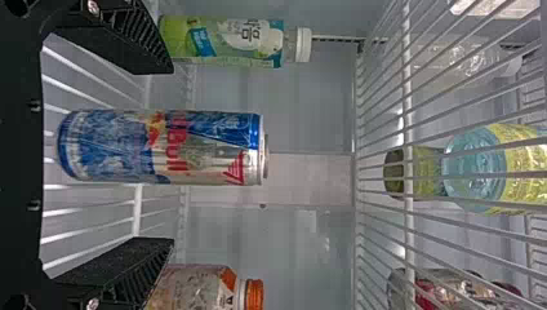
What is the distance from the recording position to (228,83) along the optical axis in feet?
1.586

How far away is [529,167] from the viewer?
172 millimetres

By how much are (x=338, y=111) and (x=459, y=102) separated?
220 mm

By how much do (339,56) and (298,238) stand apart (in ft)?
1.039

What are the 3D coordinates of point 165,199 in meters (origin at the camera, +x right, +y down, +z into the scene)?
(-0.164, 0.067, 0.410)

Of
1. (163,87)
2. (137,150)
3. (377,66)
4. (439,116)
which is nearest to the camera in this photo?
(137,150)

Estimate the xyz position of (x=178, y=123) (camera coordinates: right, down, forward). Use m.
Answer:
(-0.065, -0.020, 0.183)

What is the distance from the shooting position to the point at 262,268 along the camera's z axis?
0.458m

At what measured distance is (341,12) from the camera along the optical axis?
38.8 cm

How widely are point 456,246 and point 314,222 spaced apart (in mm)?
276

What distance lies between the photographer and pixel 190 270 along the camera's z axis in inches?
12.13

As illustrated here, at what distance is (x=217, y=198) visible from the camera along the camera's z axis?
1.502 feet

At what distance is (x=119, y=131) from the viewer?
178 mm

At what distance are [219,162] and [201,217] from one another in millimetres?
310

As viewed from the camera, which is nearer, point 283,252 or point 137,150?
point 137,150

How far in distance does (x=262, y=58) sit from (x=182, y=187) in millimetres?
243

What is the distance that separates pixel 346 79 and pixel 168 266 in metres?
0.388

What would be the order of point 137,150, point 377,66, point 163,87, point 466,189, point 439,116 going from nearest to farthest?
point 137,150 < point 466,189 < point 439,116 < point 377,66 < point 163,87

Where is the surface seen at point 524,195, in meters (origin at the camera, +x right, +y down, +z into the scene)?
(0.155, 0.026, 0.175)

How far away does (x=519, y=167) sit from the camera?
0.171 metres

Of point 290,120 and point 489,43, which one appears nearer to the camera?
point 489,43

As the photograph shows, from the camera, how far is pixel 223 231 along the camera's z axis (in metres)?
0.463

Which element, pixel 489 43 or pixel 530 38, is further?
pixel 530 38
